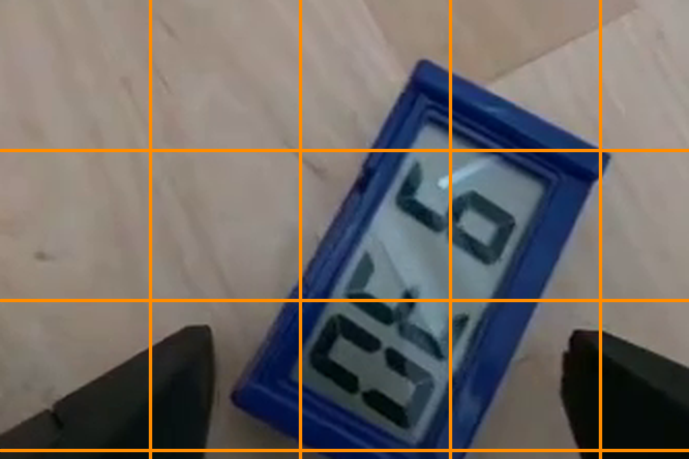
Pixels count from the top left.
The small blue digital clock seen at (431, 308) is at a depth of four inches.
